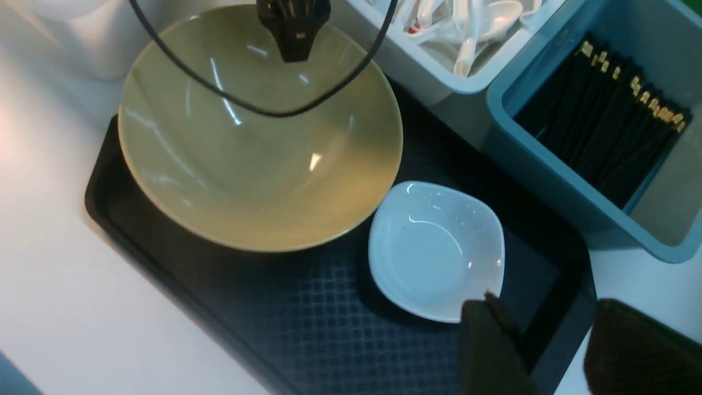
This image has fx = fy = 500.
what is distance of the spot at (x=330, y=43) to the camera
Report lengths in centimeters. 43.7 cm.
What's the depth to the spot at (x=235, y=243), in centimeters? 34.8 cm.
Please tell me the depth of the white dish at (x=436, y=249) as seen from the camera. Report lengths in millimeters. 463 mm.
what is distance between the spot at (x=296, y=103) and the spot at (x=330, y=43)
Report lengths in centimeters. 6.3 cm.
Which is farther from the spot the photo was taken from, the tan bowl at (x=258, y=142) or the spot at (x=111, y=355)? The tan bowl at (x=258, y=142).
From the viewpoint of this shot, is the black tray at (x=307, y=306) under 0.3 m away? No.
